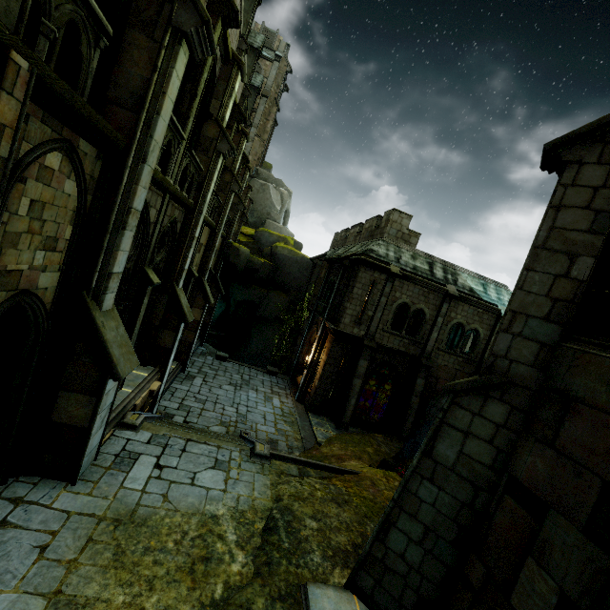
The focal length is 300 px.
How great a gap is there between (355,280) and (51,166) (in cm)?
1446

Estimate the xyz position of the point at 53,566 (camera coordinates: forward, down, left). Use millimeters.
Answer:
(4715, 4044, 3882)

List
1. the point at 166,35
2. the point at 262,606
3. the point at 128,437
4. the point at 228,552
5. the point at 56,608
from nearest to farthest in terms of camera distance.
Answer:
the point at 56,608 < the point at 262,606 < the point at 166,35 < the point at 228,552 < the point at 128,437

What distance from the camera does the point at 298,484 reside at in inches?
328

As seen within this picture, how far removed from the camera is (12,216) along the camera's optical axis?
397 cm

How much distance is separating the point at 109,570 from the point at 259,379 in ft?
53.9

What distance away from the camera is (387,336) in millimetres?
17828

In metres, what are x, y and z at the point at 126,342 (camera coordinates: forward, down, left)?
(6.59, 0.81, 3.86)

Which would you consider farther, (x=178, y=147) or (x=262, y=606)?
(x=178, y=147)

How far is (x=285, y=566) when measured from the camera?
5.89 m

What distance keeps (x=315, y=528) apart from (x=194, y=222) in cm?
1046

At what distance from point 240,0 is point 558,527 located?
27630 mm

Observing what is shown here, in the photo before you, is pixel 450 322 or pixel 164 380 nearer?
pixel 164 380

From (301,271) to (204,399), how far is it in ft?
55.1

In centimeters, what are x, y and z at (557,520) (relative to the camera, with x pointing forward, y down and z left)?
(383, 271, -316)

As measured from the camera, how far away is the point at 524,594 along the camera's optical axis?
12.8ft

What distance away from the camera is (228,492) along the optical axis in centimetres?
740

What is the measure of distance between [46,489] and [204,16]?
9271 millimetres

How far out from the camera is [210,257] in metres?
17.6

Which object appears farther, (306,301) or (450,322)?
(306,301)

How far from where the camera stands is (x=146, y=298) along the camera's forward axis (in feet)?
30.0

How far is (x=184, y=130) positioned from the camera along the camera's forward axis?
8.49m

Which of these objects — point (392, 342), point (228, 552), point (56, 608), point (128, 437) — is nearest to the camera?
point (56, 608)
